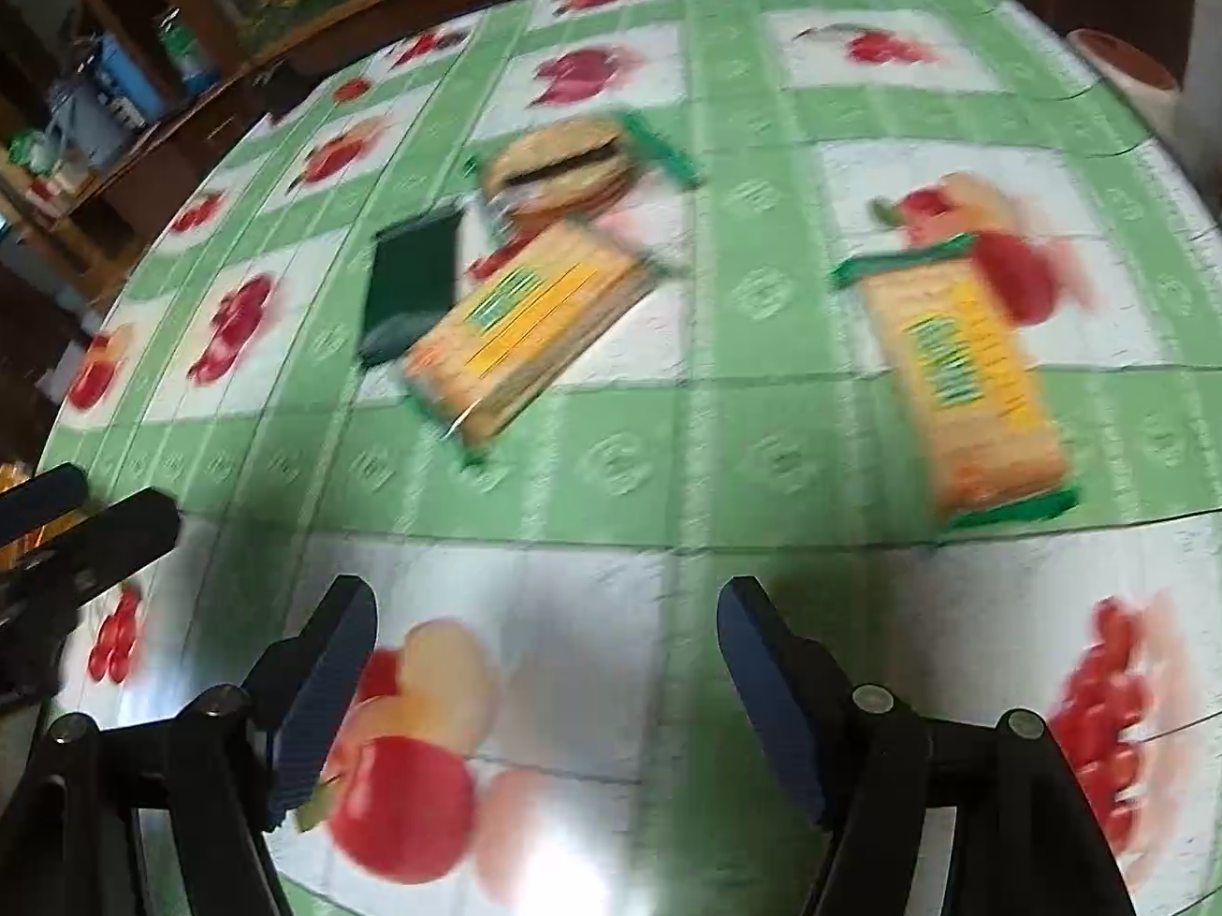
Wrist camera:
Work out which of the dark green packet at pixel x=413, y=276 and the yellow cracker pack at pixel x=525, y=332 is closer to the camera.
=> The yellow cracker pack
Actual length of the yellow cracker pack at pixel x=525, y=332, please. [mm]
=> Approx. 93 millimeters
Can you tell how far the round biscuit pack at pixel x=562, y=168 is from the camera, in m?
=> Approx. 0.246 meters
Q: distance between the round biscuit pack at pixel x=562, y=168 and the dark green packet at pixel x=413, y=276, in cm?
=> Approx. 8.6 centimeters
